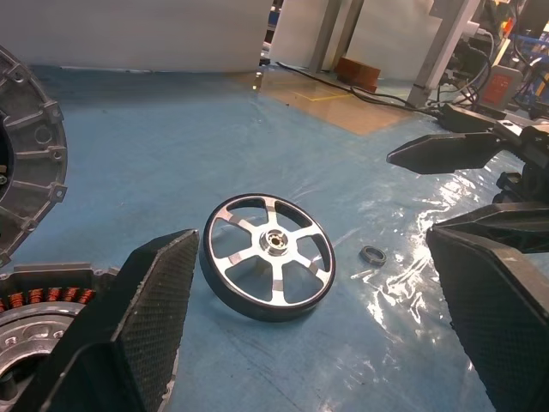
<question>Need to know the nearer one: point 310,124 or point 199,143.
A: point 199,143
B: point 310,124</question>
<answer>A</answer>
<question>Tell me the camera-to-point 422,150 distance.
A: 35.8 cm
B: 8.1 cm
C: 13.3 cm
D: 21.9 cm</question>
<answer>D</answer>
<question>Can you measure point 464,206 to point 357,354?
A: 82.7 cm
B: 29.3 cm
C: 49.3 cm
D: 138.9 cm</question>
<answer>B</answer>
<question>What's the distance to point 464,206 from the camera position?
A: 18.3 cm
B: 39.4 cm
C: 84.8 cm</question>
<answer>B</answer>
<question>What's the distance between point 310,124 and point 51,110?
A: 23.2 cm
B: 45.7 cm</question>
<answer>B</answer>
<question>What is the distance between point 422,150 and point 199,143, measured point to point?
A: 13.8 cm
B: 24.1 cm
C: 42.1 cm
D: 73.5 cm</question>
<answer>B</answer>
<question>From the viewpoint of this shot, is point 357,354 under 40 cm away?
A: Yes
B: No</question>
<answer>A</answer>
